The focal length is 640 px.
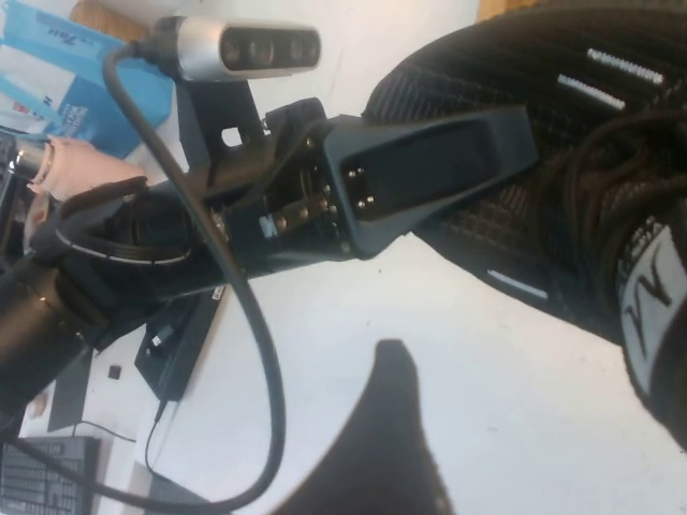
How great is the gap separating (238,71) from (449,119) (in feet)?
0.300

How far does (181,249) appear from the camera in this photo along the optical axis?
0.292 metres

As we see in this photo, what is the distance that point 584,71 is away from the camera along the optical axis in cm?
20.6

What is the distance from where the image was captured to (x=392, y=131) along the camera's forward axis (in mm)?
232

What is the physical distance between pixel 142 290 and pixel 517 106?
0.621 feet

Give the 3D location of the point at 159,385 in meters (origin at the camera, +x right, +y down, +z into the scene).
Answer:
(-0.227, 0.157, 0.840)

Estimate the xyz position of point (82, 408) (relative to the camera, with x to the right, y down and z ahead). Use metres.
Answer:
(-0.437, 0.249, 1.129)

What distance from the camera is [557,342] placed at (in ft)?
1.505

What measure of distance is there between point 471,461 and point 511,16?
35.5 centimetres

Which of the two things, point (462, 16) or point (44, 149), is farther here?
point (44, 149)

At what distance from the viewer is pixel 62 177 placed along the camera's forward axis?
1039 millimetres

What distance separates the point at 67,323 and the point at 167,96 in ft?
2.826

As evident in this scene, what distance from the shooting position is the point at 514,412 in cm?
47.0

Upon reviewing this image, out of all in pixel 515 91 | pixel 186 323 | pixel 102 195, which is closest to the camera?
pixel 515 91

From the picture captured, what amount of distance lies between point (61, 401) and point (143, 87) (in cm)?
59.5

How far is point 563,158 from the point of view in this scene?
211 millimetres

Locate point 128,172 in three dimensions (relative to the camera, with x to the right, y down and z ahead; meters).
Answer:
(-0.351, -0.158, 1.104)

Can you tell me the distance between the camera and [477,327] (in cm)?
51.6

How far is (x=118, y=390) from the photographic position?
1032mm

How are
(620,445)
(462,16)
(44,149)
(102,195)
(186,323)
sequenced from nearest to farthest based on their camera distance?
1. (102,195)
2. (620,445)
3. (462,16)
4. (186,323)
5. (44,149)

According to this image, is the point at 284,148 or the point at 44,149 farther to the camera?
the point at 44,149

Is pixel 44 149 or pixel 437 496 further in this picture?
pixel 44 149

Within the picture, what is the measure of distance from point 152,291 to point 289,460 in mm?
389
